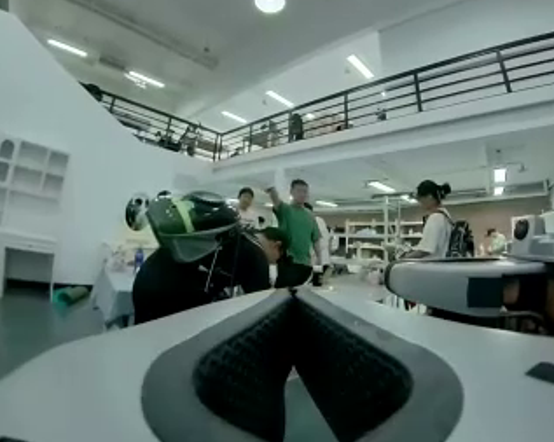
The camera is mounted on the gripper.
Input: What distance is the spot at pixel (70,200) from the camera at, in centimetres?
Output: Around 400.8 centimetres
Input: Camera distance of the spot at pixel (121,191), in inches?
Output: Around 195.0 inches
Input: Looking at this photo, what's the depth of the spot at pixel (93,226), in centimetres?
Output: Around 445.3 centimetres
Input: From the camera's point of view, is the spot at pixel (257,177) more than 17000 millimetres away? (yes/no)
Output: No
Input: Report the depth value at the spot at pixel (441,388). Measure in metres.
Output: Around 0.162 metres
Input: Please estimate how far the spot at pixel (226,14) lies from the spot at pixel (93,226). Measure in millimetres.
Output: Around 6562 millimetres
